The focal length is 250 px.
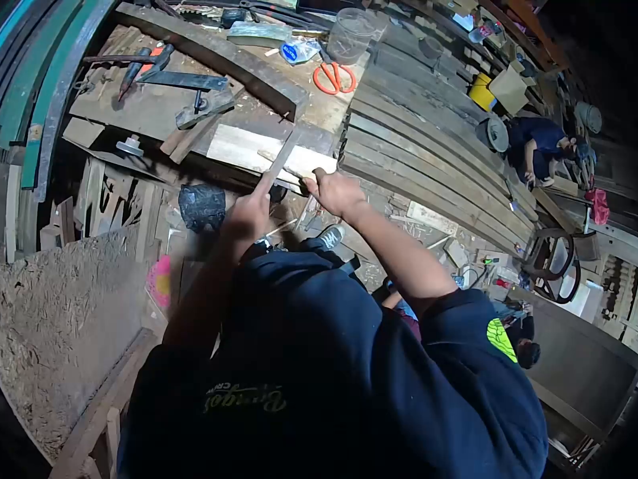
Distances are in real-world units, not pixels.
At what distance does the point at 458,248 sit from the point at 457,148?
73.3cm

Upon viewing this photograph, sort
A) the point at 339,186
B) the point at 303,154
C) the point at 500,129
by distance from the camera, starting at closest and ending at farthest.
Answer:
the point at 339,186, the point at 303,154, the point at 500,129

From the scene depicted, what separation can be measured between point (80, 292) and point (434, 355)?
3.286 ft

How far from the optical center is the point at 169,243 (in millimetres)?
1175

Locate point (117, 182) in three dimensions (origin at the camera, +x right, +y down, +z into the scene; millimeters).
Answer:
(-963, -287, 872)

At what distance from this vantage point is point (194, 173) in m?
1.15

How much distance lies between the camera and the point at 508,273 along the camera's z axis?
5.875ft

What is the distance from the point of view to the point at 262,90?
49.3 cm

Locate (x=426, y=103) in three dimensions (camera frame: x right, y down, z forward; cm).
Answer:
(79.8, -96.7, 145.2)

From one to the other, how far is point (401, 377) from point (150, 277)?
1411mm

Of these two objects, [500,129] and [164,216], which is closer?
[164,216]

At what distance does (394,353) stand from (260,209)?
1.103ft

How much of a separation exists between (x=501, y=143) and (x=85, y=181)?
107.45 inches

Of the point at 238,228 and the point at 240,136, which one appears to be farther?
the point at 240,136

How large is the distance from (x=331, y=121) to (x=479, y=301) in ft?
1.63

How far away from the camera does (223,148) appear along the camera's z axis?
490mm

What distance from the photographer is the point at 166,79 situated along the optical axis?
0.44 metres

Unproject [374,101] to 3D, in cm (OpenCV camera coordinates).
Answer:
(37.4, -86.9, 135.8)

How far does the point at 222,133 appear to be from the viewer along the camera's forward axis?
1.595 feet

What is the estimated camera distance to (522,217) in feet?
5.26

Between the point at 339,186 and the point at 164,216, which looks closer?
the point at 339,186

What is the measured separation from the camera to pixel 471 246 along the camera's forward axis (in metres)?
1.67

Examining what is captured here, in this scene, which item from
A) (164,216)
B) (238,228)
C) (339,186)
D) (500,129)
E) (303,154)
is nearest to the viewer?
(238,228)
